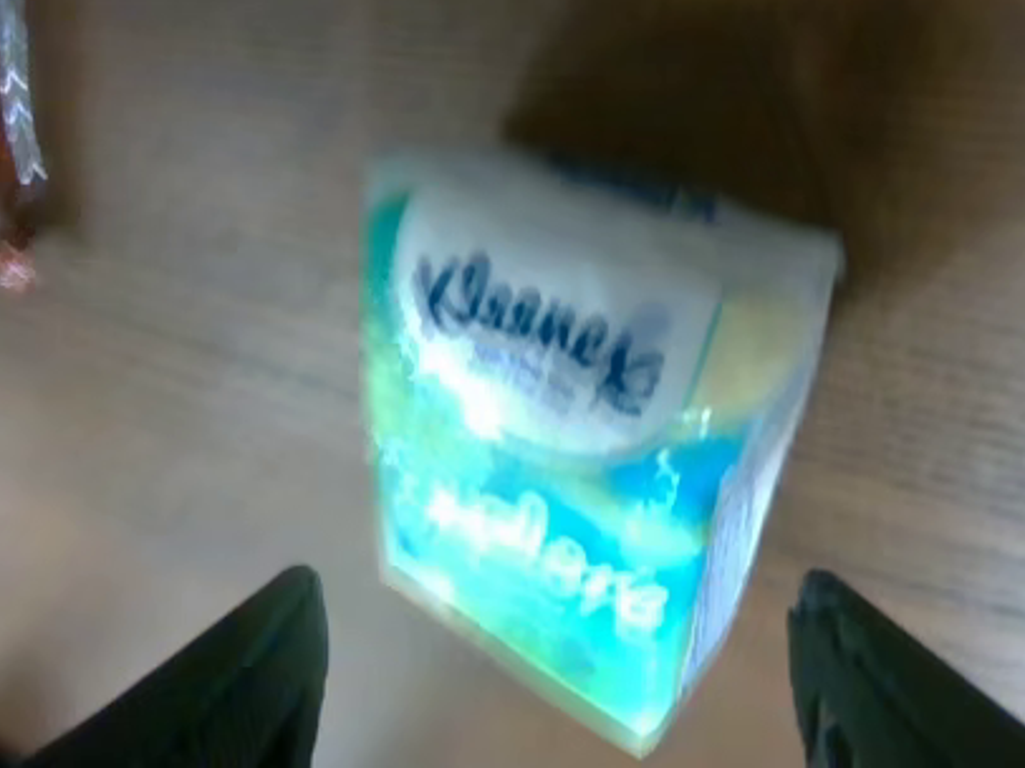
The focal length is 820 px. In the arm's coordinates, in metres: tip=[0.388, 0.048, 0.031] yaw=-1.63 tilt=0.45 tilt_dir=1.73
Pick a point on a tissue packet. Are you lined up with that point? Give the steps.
Tissue packet: pixel (597, 309)
Where the gripper would land: (558, 599)
Gap right in the picture ≈ 0.001 m
Gap up in the picture ≈ 0.036 m
Picture right, in the arm's axes = (cos(yaw), sin(yaw)) = (cos(-1.63), sin(-1.63)) = (-0.059, -0.998)
Picture up, in the arm's axes = (-sin(yaw), cos(yaw)) = (0.998, -0.059)
Move = gap right * picture right + gap up * picture up = 0.001 * (-0.059, -0.998) + 0.036 * (0.998, -0.059) = (0.036, -0.003) m
Target = tip + move = (0.388, 0.048) + (0.036, -0.003) = (0.424, 0.045) m
Length of the move = sqrt(0.036^2 + (-0.003)^2) = 0.036 m
Lined up (within 0.02 m)? 0.036 >= 0.02, so no
